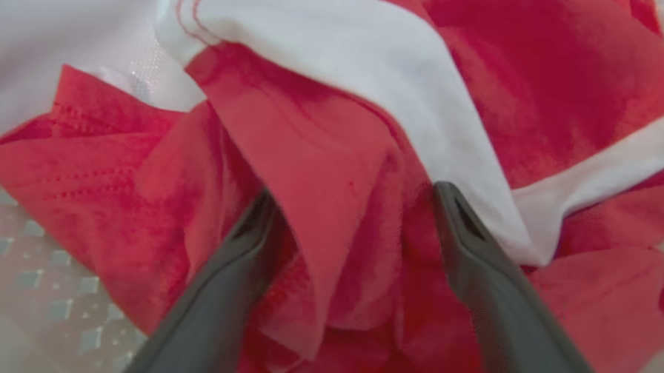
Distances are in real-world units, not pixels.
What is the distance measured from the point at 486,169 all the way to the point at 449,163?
0.011 m

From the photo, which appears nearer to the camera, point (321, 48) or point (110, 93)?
point (321, 48)

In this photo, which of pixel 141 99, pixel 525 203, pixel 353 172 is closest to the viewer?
pixel 353 172

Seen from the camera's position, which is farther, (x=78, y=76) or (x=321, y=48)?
(x=78, y=76)

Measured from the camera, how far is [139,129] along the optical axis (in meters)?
0.129

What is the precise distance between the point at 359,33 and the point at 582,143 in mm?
79

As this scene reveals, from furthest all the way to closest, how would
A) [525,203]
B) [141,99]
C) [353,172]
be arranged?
[141,99] → [525,203] → [353,172]

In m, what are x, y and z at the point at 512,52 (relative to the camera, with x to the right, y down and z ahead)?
(0.061, -0.046, 0.116)

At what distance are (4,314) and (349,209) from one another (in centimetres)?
9.4

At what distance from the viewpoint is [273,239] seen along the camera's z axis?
0.290ft

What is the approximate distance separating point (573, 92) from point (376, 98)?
2.67 inches

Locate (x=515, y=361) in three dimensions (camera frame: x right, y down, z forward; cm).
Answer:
(3.1, 3.0, 6.0)

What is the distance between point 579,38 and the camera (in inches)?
4.16

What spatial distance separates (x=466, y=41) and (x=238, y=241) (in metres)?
0.098

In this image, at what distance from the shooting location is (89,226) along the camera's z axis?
114 millimetres

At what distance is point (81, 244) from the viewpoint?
0.377ft

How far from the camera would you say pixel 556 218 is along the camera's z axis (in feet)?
0.346

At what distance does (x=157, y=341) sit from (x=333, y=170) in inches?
1.90

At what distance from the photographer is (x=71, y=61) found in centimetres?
12.0

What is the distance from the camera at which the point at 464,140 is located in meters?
0.103

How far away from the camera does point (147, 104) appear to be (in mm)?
135

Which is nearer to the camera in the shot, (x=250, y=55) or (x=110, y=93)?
(x=250, y=55)

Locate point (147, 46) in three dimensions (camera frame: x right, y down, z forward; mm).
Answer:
(-69, -52, 134)
